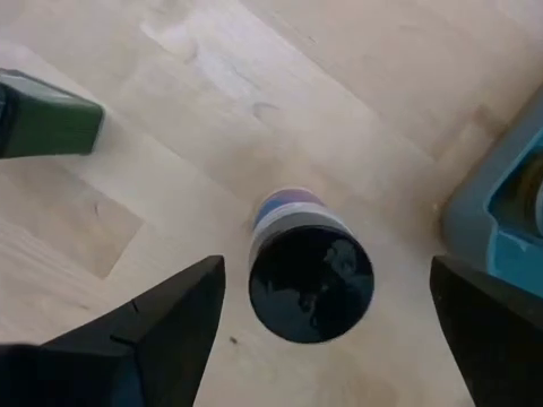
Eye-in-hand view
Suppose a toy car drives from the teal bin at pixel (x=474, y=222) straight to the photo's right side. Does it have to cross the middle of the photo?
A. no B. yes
A

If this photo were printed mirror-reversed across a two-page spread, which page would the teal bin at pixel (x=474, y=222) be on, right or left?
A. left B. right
A

